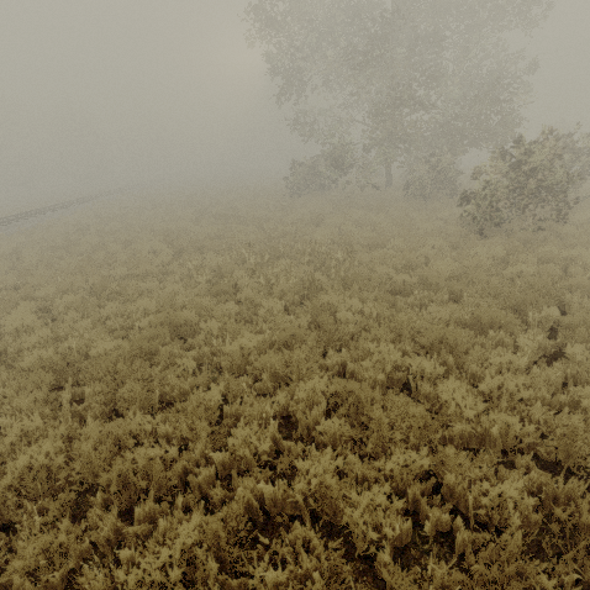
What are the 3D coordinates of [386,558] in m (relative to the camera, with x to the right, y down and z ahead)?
(0.77, 2.23, 3.27)

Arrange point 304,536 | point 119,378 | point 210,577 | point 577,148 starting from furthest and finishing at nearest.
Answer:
1. point 577,148
2. point 119,378
3. point 304,536
4. point 210,577

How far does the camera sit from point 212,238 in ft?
51.2

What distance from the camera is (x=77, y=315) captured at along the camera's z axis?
8.99 m

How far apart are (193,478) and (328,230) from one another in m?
12.8

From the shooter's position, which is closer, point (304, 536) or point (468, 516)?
point (304, 536)

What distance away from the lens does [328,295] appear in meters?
8.33

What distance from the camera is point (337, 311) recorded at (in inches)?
328

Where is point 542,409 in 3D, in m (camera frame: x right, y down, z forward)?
(3.13, 1.48, 5.23)

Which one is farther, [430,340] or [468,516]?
[430,340]

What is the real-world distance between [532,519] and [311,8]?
97.5 feet

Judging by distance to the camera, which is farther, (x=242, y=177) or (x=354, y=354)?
(x=242, y=177)

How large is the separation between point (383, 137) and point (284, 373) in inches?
714

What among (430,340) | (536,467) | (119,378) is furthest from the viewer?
(430,340)

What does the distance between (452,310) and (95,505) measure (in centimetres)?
673

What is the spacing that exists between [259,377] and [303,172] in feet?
74.9

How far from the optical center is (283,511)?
160 inches

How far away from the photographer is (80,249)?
15539 millimetres

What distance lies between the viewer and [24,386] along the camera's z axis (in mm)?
5929

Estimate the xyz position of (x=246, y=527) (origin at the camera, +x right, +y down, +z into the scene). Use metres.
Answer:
(-0.46, 2.19, 3.54)

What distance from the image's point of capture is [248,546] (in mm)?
3715

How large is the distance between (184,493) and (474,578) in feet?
9.78

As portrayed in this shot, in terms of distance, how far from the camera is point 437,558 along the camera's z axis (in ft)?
11.6
